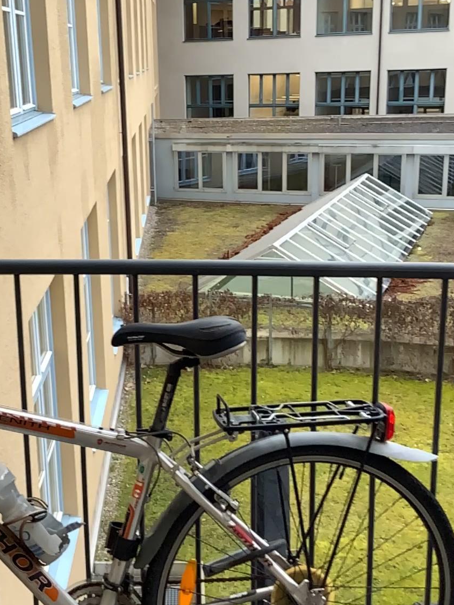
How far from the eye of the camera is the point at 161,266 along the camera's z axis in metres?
1.70

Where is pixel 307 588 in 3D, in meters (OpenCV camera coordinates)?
(0.16, 0.59, 1.79)

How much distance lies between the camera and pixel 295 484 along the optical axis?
189 centimetres

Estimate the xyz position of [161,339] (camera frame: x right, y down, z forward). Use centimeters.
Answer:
(-13, 7, 168)

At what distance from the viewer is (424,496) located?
6.06 feet

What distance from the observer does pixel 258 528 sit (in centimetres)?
186

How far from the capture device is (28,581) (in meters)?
1.71

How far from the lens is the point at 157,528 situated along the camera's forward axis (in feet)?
5.72

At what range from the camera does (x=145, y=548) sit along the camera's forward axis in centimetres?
175

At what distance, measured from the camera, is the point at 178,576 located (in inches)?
69.7

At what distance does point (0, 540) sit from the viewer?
1687 millimetres
